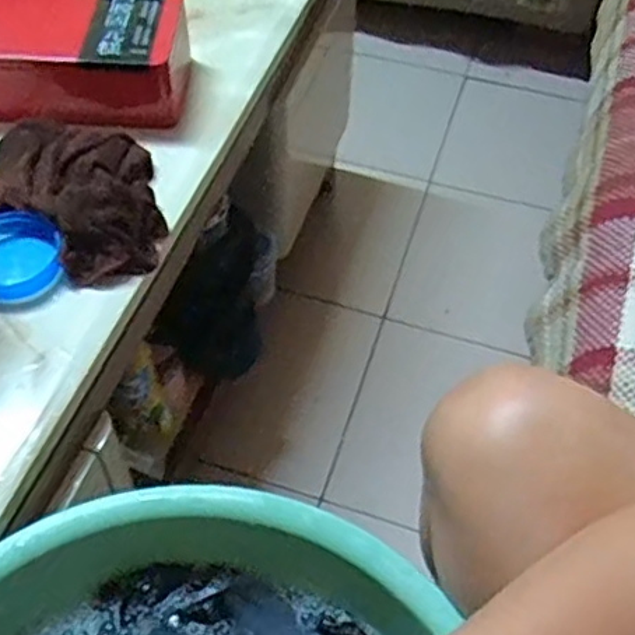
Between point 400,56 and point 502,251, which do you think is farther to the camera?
point 400,56

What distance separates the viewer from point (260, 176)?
1.02 metres

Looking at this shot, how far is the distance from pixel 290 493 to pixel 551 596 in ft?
2.27

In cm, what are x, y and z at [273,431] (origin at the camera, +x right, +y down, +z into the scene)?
(-5.9, 15.1, 105.2)

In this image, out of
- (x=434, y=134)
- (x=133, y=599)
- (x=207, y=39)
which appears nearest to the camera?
(x=133, y=599)

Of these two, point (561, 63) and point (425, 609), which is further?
point (561, 63)

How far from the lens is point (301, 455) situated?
1.05 meters

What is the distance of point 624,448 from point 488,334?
0.75 meters

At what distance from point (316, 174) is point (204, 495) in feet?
2.92

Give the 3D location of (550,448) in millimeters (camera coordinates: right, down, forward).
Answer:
(125, 70, 431)

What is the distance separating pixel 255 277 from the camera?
1.04m

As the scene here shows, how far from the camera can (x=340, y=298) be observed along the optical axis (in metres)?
1.21

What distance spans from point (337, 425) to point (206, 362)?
7.70 inches

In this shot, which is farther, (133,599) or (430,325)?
(430,325)

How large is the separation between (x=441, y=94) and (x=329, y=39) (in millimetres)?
285

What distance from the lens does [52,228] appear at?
0.65 meters

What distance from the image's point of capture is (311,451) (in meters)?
1.05

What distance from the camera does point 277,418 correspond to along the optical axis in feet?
3.46

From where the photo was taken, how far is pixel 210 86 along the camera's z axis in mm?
802

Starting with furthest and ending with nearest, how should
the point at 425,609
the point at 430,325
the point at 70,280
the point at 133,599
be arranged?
the point at 430,325, the point at 70,280, the point at 133,599, the point at 425,609

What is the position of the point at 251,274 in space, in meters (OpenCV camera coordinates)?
(-0.087, -0.056, 1.041)

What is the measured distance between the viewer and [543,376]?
46.2 cm

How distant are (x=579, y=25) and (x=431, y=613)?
127.9 cm
